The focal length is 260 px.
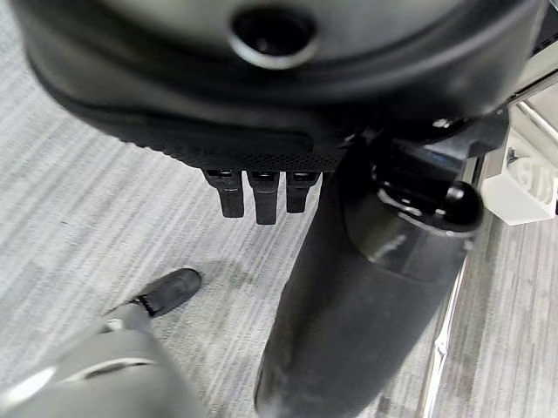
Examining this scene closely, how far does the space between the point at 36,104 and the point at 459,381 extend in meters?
1.311

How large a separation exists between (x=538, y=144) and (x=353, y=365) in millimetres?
1176

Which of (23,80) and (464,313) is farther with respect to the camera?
(464,313)

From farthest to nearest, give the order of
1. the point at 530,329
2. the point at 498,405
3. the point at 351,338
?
the point at 530,329, the point at 498,405, the point at 351,338

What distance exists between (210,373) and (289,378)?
0.605m

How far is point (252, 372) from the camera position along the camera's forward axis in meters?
0.607

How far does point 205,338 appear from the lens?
58.7 centimetres

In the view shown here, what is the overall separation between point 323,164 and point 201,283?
23.11 inches

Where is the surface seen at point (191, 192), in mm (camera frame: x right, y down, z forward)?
(-244, -63, 635)

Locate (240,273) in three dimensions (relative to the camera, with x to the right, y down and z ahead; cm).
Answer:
(-12.7, 13.3, 64.0)

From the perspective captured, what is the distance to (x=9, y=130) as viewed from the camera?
0.531m

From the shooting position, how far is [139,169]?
1.983 ft

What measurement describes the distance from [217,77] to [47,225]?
67.7cm

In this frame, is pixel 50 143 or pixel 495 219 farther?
pixel 495 219

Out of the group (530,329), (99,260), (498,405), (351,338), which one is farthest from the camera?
(530,329)

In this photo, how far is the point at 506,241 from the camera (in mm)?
999

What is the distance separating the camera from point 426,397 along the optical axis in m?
0.531

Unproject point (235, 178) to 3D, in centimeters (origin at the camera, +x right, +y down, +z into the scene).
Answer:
(-2.8, -1.9, 12.8)

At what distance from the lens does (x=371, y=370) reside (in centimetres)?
6.6

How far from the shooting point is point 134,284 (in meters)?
0.561

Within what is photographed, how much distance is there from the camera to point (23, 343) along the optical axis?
0.481 m

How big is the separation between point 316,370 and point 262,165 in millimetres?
60

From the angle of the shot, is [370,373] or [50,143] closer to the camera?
[370,373]
